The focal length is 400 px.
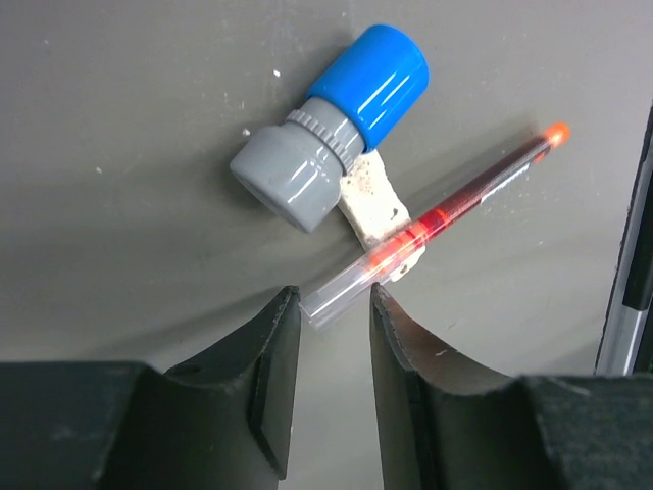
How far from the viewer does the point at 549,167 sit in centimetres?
19.8

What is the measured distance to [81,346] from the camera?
5.08 inches

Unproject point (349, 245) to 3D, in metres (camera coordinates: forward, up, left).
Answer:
(0.161, 0.000, -0.007)

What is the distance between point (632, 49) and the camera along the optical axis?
0.644 ft

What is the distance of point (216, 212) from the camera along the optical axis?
0.13 meters

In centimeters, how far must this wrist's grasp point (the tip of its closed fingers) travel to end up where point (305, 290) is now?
1.5

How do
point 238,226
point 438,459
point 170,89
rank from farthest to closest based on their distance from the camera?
point 238,226 > point 170,89 > point 438,459

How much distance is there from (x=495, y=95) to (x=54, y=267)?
17.6 centimetres

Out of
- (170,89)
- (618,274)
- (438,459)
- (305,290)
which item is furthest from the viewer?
(618,274)

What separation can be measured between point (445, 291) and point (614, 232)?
0.430ft

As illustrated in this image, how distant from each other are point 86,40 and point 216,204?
0.185 feet

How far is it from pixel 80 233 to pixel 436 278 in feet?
0.47

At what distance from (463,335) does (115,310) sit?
0.543ft

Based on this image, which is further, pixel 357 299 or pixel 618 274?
pixel 618 274

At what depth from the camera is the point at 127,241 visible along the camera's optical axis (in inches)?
4.90

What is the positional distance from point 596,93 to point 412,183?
114mm

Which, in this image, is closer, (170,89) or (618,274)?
(170,89)

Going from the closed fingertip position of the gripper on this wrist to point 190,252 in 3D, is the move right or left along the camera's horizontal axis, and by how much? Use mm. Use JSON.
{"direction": "left", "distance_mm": 49}

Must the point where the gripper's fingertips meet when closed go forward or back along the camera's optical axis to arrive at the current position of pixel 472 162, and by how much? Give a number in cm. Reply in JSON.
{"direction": "forward", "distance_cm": 2.6}

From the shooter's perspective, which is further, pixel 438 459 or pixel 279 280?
pixel 279 280

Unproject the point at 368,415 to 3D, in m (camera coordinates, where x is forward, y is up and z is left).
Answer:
(0.201, -0.086, -0.019)

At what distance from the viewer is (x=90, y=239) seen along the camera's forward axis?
0.393 feet

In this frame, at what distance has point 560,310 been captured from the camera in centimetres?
24.4

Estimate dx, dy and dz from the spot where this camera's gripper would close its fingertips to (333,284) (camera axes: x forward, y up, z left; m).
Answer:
(0.002, 0.004, 0.000)

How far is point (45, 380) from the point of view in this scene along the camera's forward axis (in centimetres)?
3.4

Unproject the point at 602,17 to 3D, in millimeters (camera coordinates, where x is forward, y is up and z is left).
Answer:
(181, 104, -124)

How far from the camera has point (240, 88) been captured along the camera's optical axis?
124mm
